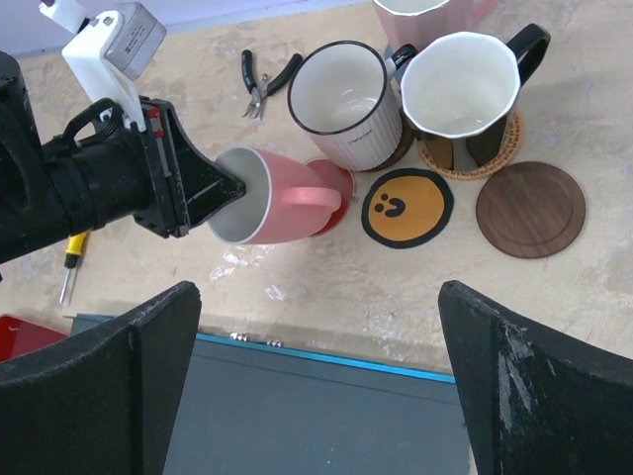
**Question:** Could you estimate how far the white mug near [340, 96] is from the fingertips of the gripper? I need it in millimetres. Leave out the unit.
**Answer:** 297

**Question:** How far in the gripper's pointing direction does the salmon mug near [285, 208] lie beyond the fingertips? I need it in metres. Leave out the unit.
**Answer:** 0.155

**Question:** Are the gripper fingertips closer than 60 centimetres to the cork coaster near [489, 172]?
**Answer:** yes

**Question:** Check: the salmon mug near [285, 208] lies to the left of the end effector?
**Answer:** yes

